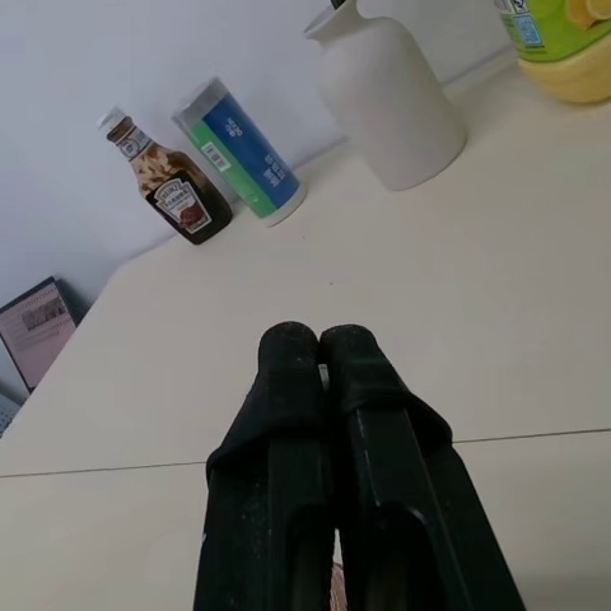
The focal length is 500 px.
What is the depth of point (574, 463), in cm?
19.3
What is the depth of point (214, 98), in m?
0.50
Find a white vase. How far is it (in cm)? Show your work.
Pixel: (385, 96)
Edge pixels: (336, 117), (428, 65)
Size in the image = √((428 - 336)² + (117 - 65)²) = 106 px
True size ≈ 7.8 cm
Depth = focal length × true size / size in the image = 500 × 7.8 / 106 = 36.8 cm
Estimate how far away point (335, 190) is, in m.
0.52
